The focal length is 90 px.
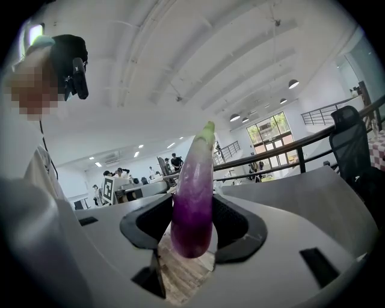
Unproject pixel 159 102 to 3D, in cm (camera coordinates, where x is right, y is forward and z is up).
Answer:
(-134.9, 317.3, 182.3)

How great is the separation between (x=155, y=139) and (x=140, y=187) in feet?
9.320

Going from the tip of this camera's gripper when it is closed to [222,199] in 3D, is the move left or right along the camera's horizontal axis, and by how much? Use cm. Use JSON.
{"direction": "right", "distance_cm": 3.5}

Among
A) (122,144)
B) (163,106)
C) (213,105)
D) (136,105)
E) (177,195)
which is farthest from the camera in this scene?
(213,105)

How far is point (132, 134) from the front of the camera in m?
2.262

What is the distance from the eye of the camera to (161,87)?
2563 millimetres

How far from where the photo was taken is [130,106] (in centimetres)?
239.7

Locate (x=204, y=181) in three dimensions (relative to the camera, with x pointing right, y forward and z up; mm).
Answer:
(11, 90, -33)

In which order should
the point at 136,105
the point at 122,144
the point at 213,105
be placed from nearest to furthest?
the point at 122,144 → the point at 136,105 → the point at 213,105

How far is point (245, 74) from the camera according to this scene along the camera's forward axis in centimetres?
315.7

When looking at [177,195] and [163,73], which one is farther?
[163,73]

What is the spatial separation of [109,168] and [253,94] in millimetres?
10018

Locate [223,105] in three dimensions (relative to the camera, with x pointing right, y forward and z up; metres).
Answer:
(1.825, 5.145, 2.713)

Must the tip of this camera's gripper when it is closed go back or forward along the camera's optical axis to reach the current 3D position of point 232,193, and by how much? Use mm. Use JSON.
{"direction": "forward", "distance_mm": 778}

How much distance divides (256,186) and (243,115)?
7270 millimetres

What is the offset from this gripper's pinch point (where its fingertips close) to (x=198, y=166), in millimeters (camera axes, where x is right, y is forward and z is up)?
(12, -13, 35)

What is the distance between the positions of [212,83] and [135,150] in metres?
5.576

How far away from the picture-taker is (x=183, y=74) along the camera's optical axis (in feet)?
8.306

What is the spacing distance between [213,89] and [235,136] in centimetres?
481.7

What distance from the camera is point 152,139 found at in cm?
267.7

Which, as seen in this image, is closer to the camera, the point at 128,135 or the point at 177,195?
the point at 177,195

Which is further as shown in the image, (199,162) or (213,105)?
(213,105)

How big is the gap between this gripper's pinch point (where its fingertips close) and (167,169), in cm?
324.6

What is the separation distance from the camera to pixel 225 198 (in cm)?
7.9

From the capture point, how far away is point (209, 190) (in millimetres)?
90

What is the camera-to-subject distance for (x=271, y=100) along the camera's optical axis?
4774 millimetres

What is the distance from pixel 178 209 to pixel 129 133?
2.817 metres
